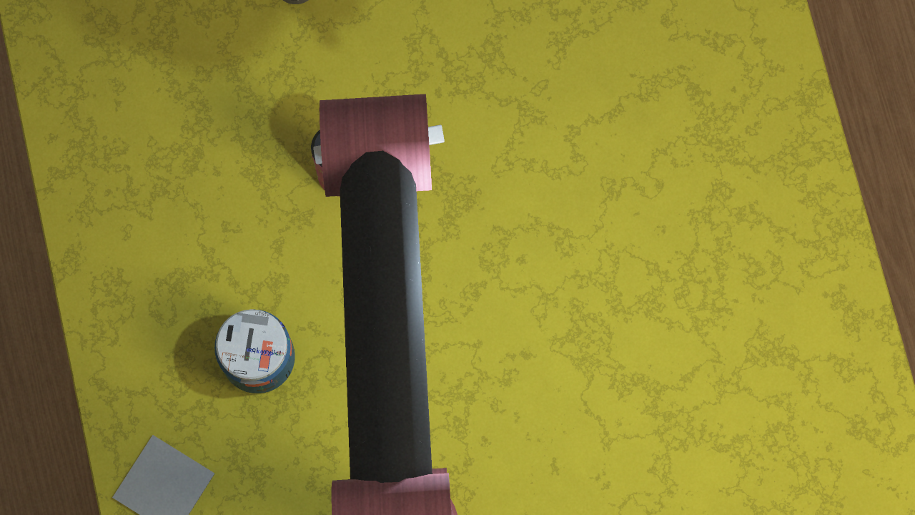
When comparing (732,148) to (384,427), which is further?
(732,148)

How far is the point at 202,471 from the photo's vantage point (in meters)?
2.555

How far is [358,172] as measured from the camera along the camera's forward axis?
2017 mm

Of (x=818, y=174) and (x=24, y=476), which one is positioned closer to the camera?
(x=818, y=174)

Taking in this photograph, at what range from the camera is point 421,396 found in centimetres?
191.5

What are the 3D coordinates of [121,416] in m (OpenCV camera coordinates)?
(-0.387, 0.183, 2.572)

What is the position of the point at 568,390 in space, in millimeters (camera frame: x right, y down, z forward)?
(129, 154, 2579)

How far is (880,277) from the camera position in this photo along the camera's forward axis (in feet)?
8.552

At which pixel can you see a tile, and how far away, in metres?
(163,481), 2.553 metres

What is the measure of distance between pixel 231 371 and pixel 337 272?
7.75 inches

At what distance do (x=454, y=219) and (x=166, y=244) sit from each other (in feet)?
1.112

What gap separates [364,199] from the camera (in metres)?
1.999

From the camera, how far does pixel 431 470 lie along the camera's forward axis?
1.896 metres

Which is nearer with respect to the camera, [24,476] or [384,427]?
[384,427]

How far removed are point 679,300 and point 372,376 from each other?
769mm

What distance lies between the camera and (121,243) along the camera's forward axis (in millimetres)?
2614

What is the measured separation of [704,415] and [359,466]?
786 mm

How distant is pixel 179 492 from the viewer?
2550 mm
